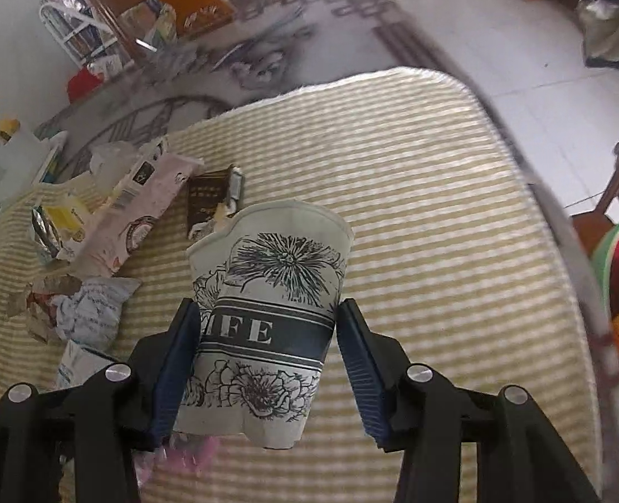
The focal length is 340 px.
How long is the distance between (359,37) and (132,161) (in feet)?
1.044

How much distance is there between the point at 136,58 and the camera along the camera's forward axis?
0.605 m

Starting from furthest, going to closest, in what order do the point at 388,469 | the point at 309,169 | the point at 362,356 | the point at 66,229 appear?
the point at 66,229 > the point at 309,169 > the point at 388,469 > the point at 362,356

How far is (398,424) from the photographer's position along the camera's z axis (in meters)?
0.067

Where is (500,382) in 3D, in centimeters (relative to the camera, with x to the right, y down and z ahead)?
(11.6, 8.0, 17.2)

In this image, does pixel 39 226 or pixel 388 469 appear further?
pixel 39 226

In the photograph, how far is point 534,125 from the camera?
1.092m

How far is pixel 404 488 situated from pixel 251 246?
85 mm

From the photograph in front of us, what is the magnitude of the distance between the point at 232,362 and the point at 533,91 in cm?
164.9

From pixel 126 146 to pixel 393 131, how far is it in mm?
265

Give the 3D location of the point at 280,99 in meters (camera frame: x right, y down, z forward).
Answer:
(-0.029, -0.166, 0.349)

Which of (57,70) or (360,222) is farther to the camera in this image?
(57,70)

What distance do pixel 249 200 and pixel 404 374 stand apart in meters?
0.237

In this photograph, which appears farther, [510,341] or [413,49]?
[413,49]

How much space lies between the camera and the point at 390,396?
7.5cm

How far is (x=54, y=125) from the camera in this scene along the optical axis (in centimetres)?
60.1

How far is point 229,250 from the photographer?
4.53 inches

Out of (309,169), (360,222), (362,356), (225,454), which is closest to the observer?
(362,356)

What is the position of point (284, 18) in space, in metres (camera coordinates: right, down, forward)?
(-0.030, -0.380, 0.468)

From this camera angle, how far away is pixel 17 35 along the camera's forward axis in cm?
58.3

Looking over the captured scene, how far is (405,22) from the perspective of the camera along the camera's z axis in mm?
370

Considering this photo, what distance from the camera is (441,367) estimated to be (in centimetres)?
18.9

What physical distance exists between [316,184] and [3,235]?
1.604 feet
